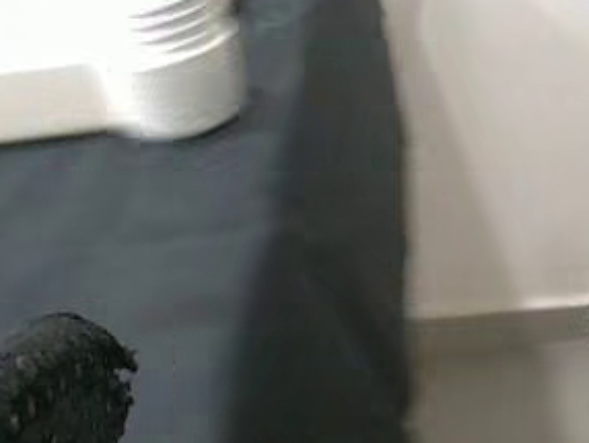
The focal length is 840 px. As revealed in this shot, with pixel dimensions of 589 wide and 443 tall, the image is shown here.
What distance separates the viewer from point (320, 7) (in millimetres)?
451

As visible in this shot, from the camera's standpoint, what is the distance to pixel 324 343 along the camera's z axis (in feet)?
0.909

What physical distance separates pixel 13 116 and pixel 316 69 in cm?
13.6

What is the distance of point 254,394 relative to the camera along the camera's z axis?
224 millimetres

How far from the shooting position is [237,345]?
23.3 cm

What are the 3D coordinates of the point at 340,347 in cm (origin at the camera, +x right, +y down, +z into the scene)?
(1.6, 4.4, 28.9)

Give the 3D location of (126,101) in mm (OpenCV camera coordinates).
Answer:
(-66, -47, 335)

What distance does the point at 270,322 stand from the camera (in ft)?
0.819

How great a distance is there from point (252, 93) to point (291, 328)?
141 millimetres

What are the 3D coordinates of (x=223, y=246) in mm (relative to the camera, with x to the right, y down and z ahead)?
(-23, 8, 275)

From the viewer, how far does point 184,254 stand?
0.275 metres

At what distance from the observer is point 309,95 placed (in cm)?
36.3

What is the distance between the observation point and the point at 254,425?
21.8cm

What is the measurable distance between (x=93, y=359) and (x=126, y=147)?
0.262 metres

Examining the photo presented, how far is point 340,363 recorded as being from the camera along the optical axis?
0.934 ft

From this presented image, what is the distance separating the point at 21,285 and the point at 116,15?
0.112 metres
